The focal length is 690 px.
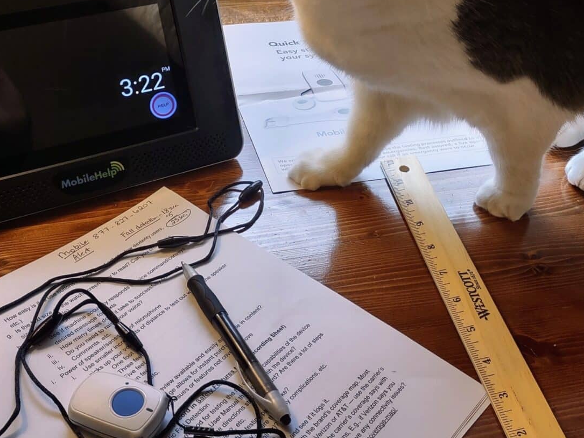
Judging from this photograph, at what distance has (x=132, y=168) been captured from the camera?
2.57 ft

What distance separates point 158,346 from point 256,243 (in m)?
0.17

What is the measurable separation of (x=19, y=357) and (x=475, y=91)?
0.51 m

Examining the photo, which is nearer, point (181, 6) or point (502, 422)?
point (502, 422)

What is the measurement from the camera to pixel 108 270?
70 centimetres

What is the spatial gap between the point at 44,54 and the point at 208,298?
0.31 meters

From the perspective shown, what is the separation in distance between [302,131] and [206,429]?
46 cm

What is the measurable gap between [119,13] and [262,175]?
0.25 meters

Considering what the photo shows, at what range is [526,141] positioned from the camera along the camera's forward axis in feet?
2.44

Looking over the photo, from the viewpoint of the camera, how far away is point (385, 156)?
2.86 ft

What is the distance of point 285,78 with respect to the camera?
999mm

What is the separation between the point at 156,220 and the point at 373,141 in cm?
27

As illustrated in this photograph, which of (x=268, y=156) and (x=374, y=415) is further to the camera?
(x=268, y=156)

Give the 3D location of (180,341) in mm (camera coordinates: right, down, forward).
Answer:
(-101, 110, 634)

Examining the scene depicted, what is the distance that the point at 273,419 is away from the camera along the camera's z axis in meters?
0.58

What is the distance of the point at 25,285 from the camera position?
26.6 inches

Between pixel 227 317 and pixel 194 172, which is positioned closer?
pixel 227 317

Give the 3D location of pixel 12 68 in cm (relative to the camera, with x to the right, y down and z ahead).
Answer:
(-29, -16, 70)

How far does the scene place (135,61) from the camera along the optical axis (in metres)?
0.76

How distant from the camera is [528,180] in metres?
0.77

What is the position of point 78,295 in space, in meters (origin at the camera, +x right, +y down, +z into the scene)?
(-0.20, 0.07, 0.67)
